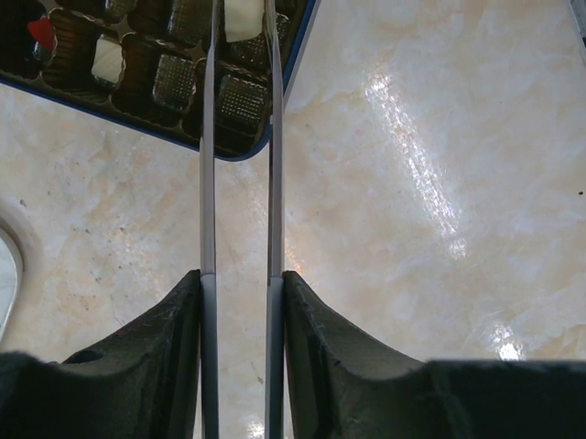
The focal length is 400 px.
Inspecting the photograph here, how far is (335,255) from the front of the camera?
0.286 meters

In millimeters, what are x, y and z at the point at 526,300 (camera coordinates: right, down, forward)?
(160, 56, 287)

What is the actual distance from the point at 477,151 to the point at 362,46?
98mm

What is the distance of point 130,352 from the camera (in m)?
0.071

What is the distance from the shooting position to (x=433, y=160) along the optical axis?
0.862ft

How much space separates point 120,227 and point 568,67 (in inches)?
12.13

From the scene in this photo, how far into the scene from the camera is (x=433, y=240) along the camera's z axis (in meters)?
0.279

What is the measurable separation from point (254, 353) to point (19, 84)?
245mm

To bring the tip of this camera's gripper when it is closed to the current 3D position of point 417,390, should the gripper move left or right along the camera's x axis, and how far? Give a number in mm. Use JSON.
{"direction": "right", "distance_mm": 30}

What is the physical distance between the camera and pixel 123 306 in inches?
12.21

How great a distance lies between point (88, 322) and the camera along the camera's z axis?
12.47 inches

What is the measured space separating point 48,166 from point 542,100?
13.11 inches

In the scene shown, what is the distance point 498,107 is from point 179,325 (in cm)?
23.9

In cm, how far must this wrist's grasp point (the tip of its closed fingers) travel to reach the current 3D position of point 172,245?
16.2

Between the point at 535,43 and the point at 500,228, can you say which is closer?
the point at 535,43

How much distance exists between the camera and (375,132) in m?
0.260

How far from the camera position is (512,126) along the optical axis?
0.254 meters

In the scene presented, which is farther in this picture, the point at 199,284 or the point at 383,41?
the point at 383,41

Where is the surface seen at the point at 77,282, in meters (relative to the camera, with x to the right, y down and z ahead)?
(-0.176, 0.051, 0.306)

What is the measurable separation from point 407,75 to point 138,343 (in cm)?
22.9

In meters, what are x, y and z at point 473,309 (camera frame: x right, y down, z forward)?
(0.127, 0.064, 0.292)

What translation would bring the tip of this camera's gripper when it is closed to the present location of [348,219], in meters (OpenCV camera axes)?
(0.055, -0.022, 0.130)

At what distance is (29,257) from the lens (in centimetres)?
30.2

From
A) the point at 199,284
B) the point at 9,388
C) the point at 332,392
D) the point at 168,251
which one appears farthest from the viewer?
the point at 168,251

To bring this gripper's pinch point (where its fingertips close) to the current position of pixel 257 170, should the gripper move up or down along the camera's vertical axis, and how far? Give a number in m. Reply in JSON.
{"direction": "up", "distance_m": 0.055}

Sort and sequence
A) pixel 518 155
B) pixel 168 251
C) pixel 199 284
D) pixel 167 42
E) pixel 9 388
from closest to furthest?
pixel 9 388 < pixel 199 284 < pixel 167 42 < pixel 518 155 < pixel 168 251
